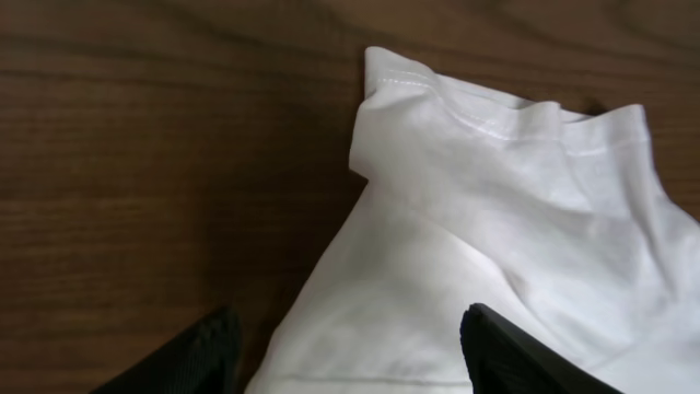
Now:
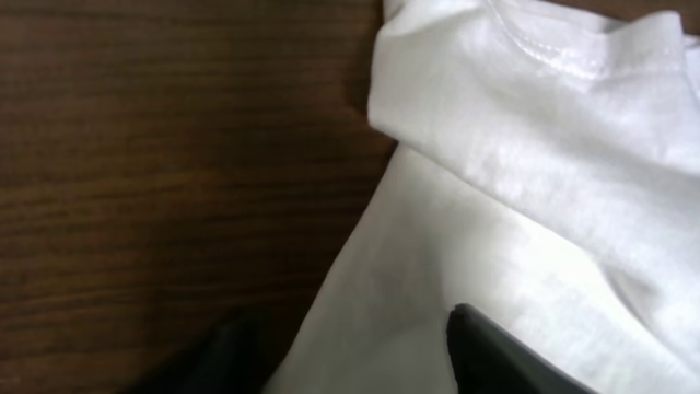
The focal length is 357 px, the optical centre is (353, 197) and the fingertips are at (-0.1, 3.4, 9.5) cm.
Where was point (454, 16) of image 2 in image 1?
[408, 100]
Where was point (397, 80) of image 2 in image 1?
[370, 138]
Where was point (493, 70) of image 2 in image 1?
[432, 136]
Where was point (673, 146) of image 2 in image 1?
[555, 189]
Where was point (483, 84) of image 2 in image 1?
[423, 146]
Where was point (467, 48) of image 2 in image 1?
[415, 123]
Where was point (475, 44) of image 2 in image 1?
[420, 120]
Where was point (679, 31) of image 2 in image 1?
[558, 114]
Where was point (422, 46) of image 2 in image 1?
[387, 119]
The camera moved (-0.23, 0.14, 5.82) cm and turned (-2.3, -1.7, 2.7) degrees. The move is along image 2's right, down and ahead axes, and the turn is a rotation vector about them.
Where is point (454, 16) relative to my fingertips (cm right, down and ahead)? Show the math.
Same point in image 1: (408, 100)
Lens distortion: small
Without the rotation = (408, 100) rotated by (2.3, 1.7, -2.7) degrees = (415, 81)
Shift in y = 81 − 16 = 65 px
Pixels from centre = 81 − 197 = -116 px
Depth = (focal length × move down − pixels from centre × move ahead) ÷ shift = (357 × 0.14 − (-116) × 5.82) ÷ 65 = (49.98 − (-675.12)) ÷ 65 = 725.1 ÷ 65 = 11.2 cm
Right of the camera = (x − centre x) × depth ÷ focal length = (454 − 353) × 11.2 ÷ 357 = 3.2 cm
Down from the camera = (y − centre y) × depth ÷ focal length = (16 − 197) × 11.2 ÷ 357 = -5.7 cm
Offset = (right, down, depth) − fingertips = (3.2, -5.7, 11.2) − (-0.1, 3.4, 9.5) = (3.3, -9.1, 1.7) cm
Between the fingers? no
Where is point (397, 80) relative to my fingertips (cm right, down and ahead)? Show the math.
Same point in image 1: (370, 138)
Lens distortion: small
Without the rotation = (370, 138) rotated by (2.3, 1.7, -2.7) degrees = (378, 122)
Shift in y = 122 − 80 = 42 px
Pixels from centre = 122 − 197 = -75 px
Depth = (focal length × move down − pixels from centre × move ahead) ÷ shift = (357 × 0.14 − (-75) × 5.82) ÷ 42 = (49.98 − (-436.5)) ÷ 42 = 486.48 ÷ 42 = 11.6 cm
Right of the camera = (x − centre x) × depth ÷ focal length = (397 − 353) × 11.6 ÷ 357 = 1.4 cm
Down from the camera = (y − centre y) × depth ÷ focal length = (80 − 197) × 11.6 ÷ 357 = -3.8 cm
Offset = (right, down, depth) − fingertips = (1.4, -3.8, 11.6) − (-0.1, 3.4, 9.5) = (1.5, -7.2, 2.1) cm
Between the fingers? no
